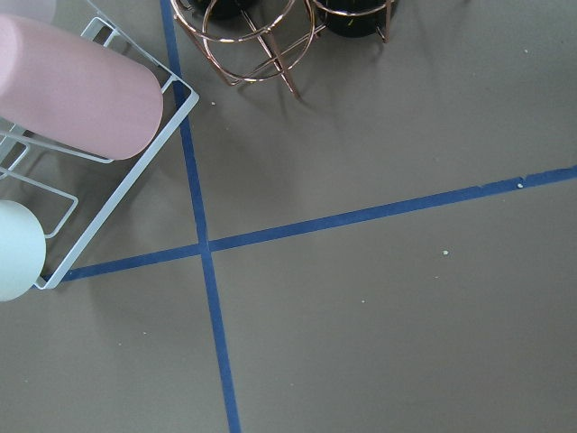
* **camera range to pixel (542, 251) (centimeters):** 32.0
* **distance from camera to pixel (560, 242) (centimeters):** 31.8
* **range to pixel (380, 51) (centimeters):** 35.5
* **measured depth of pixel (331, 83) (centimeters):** 36.0
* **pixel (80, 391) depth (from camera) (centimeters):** 37.4
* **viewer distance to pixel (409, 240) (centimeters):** 33.8
